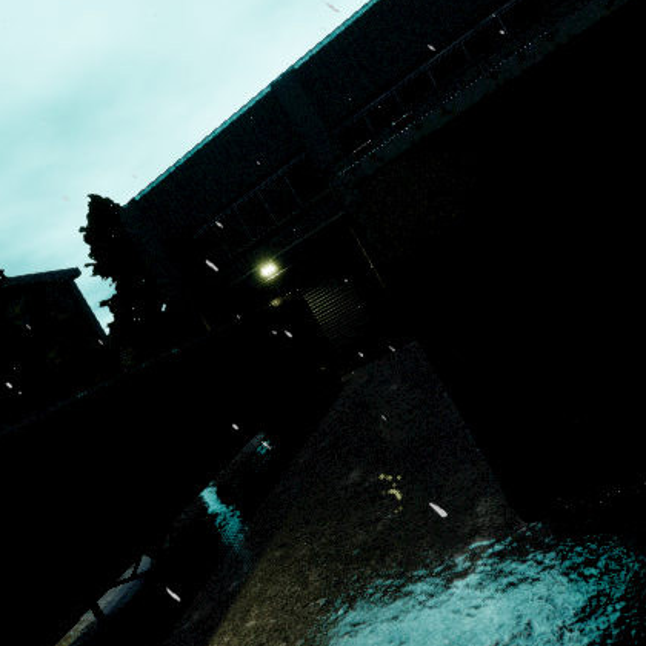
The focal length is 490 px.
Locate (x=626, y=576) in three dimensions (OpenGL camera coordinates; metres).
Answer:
(2.29, -1.93, -3.85)

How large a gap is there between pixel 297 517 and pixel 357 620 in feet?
10.9

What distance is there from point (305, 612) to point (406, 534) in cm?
149

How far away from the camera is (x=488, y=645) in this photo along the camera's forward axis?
386 centimetres

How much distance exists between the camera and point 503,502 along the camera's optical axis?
558cm

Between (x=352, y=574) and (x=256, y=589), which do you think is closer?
(x=352, y=574)

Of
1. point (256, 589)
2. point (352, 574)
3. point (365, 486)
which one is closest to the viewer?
point (352, 574)

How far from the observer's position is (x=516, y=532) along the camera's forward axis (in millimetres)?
4972

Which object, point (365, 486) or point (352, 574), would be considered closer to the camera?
point (352, 574)

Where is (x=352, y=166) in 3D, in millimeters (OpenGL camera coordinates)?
(168, 936, -3011)

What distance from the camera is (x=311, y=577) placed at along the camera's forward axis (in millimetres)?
6110

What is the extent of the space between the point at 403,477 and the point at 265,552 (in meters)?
2.44

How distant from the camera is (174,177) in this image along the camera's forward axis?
62.2 feet

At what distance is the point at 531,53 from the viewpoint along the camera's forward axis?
2655 mm

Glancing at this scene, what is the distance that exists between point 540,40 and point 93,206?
23124 millimetres

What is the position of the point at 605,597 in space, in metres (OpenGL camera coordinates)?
(2.09, -2.05, -3.76)

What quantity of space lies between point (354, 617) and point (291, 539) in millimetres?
2647

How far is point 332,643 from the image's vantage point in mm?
4749

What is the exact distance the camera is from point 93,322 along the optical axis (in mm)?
41436

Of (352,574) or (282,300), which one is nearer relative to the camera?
(352,574)

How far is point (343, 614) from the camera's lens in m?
5.10

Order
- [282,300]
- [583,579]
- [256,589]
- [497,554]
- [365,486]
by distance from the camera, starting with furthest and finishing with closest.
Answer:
[282,300], [365,486], [256,589], [497,554], [583,579]

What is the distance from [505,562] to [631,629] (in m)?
1.30
